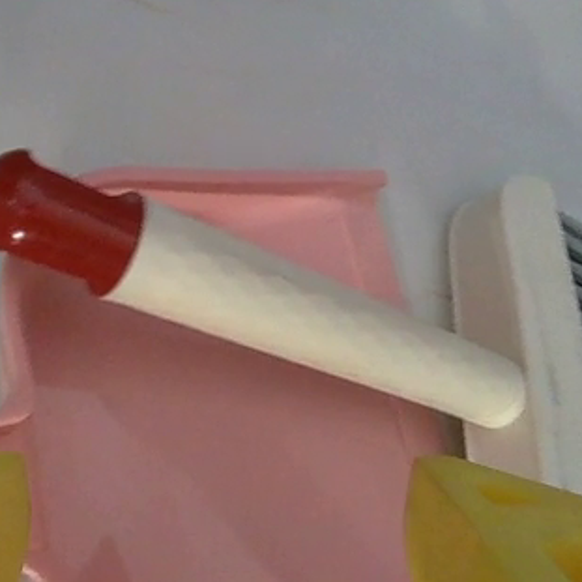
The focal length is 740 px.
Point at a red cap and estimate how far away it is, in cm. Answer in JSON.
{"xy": [34, 218], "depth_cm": 14.0}
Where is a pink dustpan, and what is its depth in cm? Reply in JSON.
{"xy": [231, 509], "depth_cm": 18.1}
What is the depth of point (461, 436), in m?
0.216
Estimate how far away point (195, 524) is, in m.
0.177
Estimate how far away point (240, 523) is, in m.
0.181
